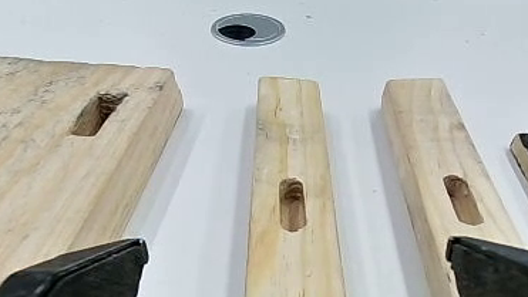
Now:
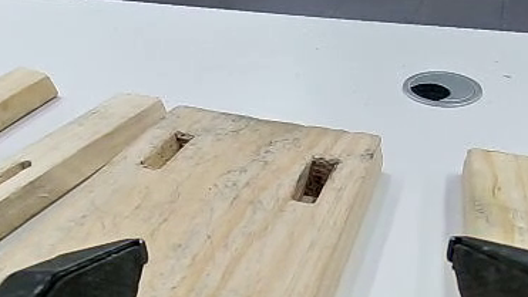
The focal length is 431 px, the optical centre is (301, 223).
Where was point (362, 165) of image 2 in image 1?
[149, 96]
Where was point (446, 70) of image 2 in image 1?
[253, 12]
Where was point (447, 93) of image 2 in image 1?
[253, 32]
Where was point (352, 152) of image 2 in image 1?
[141, 86]
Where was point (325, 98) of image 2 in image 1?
[128, 43]
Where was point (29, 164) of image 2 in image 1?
out of view
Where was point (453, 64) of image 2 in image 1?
[260, 7]
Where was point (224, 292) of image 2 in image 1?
out of view
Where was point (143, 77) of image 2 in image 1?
out of view
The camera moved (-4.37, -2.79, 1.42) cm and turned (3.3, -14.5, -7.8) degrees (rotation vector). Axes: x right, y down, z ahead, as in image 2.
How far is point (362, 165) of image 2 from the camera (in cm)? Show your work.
Match in image 1: (149, 96)
Lens distortion: small
Corrected for the turn = (149, 96) rotated by (-3.3, 14.5, 7.8) degrees = (280, 117)
Parallax in x = 280 - 362 = -82 px
Pixels from centre = 280 - 301 = -21 px
Depth = (focal length · move right - pixels from centre · move ahead) / parallax = (431 · (-4.37) - (-21) · 1.42) / (-82) = (-1883.47 - (-29.82)) / (-82) = -1853.65 / (-82) = 22.6 cm
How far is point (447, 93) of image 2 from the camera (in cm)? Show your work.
Match in image 1: (253, 32)
Lens distortion: small
Corrected for the turn = (253, 32) rotated by (-3.3, 14.5, 7.8) degrees = (387, 62)
Parallax in x = 387 - 447 = -60 px
Pixels from centre = 387 - 301 = 86 px
Depth = (focal length · move right - pixels from centre · move ahead) / parallax = (431 · (-4.37) - 86 · 1.42) / (-60) = (-1883.47 - 122.12) / (-60) = -2005.59 / (-60) = 33.4 cm
